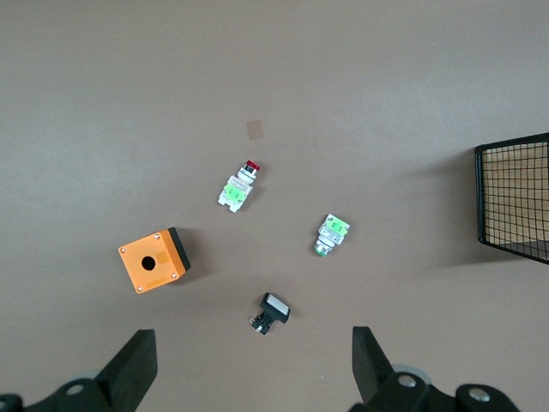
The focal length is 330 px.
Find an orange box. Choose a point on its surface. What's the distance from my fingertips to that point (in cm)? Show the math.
Where the fingertips would meet: at (256, 335), depth ≈ 16.4 cm
Orange box: at (155, 259), depth ≈ 49.5 cm
Ahead = object depth - fingertip depth = 49.5 - 16.4 = 33.1 cm
Right of the fingertips ≈ -17.1 cm
Down from the fingertips ≈ 1.2 cm
Straight-line distance = √(ahead² + right² + down²) = √(33.1² + (-17.1)² + 1.2²) = 37.3 cm
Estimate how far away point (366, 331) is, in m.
0.141
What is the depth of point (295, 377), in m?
0.571
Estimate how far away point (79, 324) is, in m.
0.575
